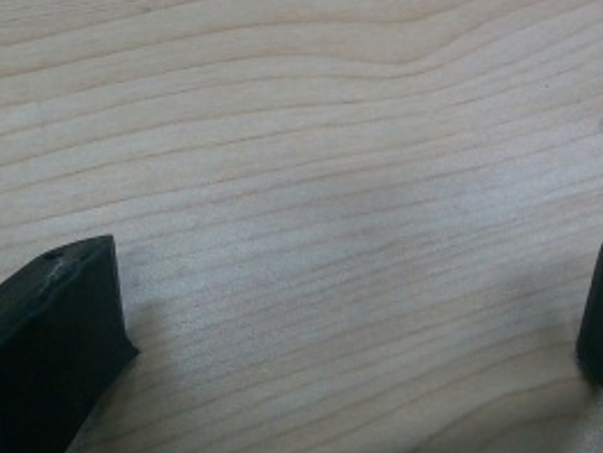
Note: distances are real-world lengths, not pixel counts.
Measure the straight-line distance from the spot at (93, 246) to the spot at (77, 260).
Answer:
0.005 m
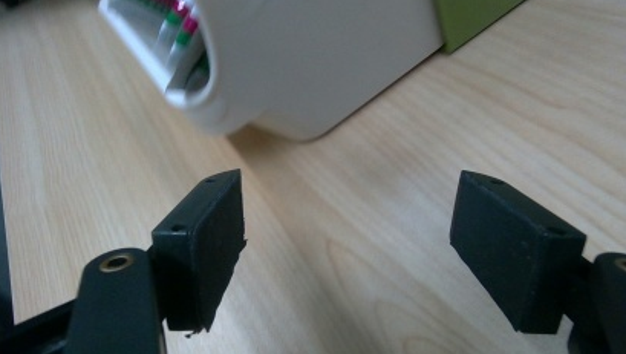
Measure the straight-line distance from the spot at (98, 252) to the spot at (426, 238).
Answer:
0.149 m
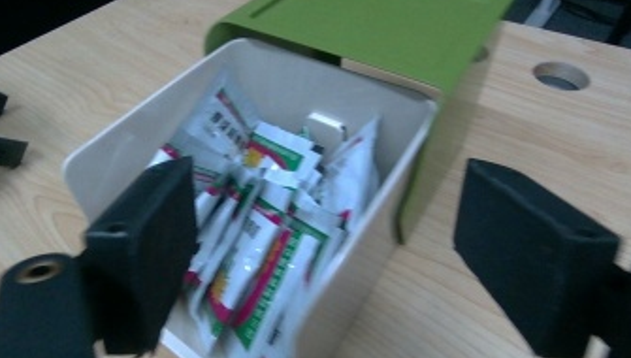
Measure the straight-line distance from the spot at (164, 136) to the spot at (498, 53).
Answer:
0.367 m
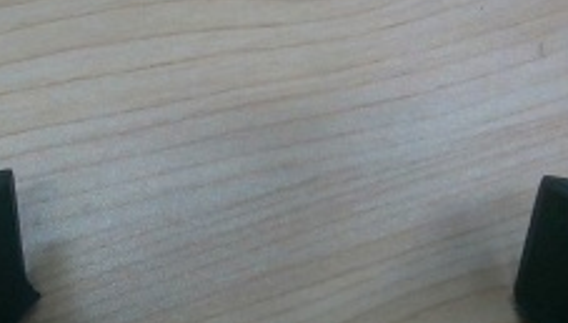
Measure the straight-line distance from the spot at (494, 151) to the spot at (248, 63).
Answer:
0.054 m
